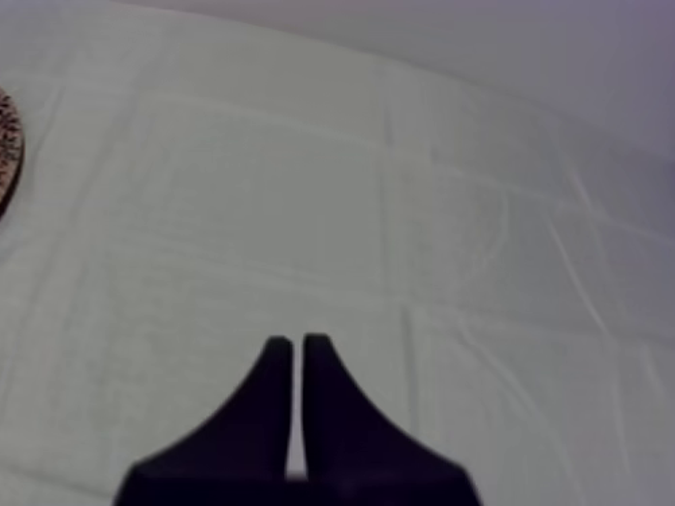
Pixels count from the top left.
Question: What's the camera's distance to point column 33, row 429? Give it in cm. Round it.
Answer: Approx. 23 cm.

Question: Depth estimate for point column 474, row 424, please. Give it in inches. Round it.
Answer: Approx. 12 in.

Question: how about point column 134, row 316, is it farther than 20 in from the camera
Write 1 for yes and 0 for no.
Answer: 0

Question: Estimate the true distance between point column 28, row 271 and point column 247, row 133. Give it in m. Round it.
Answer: Approx. 0.22 m.

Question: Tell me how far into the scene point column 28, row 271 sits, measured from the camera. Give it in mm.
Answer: Approx. 293 mm.

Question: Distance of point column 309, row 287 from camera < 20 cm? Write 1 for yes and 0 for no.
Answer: 0

